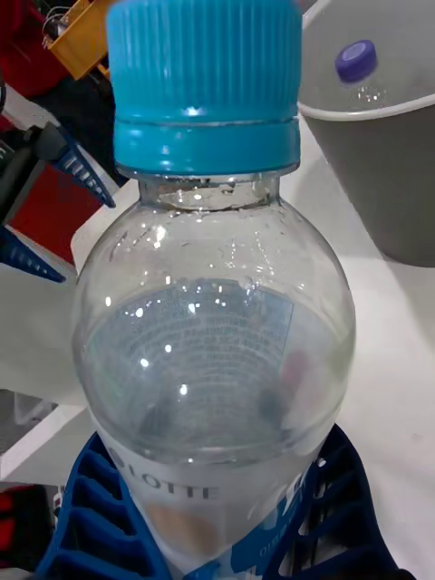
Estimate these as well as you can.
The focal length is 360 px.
### The point at (82, 426) to the gray bin @ (391, 171), how far in cm? Leave out the unit.
136.7

### From the camera's viewpoint, is the point at (82, 426) closer in than the point at (347, 105)? Return a boolean.
false

### What is the distance between the camera and the gray bin @ (391, 171) in cm? Leave out the unit.
26.4

### How much depth separates the point at (417, 233) from the point at (301, 170) in cm? Leave out the unit.
23.3

### From the camera, how far is the point at (324, 202) in cm? Leave out the unit.
50.9

### Tell me how far into the scene the point at (342, 93) sits, measured from the camera. Measure in cm. Leave out the unit.
29.3

### Please determine how far apart the point at (301, 170) and the point at (342, 93) are. Measure in cm. Leave out the unit.
27.5

### Taking depth into account, what's the distance between the point at (417, 233) and the point at (83, 425) in cm? Leave out the unit.
132.5

